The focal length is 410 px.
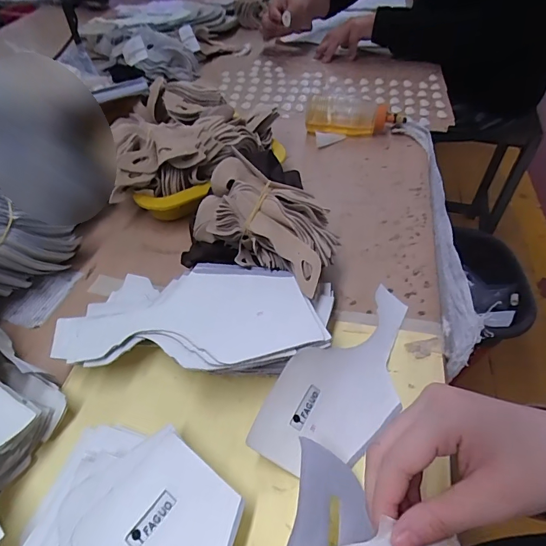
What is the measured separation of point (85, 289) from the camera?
41.2 centimetres

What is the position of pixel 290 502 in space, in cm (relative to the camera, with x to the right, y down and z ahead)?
(1.2, 16.0, 28.6)

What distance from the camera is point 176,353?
0.317 metres

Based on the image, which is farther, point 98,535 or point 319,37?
point 319,37

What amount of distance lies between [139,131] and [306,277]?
0.839ft

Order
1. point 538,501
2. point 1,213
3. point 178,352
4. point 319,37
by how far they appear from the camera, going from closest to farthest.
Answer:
point 538,501 < point 178,352 < point 1,213 < point 319,37

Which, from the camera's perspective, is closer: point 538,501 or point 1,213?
point 538,501

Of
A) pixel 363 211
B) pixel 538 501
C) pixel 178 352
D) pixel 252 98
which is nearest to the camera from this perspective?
pixel 538 501

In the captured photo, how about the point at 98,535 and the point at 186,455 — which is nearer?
the point at 98,535

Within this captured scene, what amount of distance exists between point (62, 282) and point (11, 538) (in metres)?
0.228

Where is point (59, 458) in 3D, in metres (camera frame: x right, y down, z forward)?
(-0.160, 0.139, 0.306)

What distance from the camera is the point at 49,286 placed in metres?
0.417

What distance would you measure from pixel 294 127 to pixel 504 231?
47.89 inches

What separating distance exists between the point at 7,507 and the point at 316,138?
20.97 inches

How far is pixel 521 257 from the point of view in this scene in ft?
4.844

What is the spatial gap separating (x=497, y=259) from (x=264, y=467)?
876mm

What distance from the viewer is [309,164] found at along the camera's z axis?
563 mm

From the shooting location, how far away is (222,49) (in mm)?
922

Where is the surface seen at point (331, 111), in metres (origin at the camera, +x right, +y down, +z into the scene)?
(0.084, -0.231, 0.586)

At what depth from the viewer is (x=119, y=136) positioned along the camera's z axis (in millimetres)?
449

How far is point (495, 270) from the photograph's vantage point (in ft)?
3.140

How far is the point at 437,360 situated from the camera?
356 mm

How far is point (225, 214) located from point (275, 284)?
7.9cm
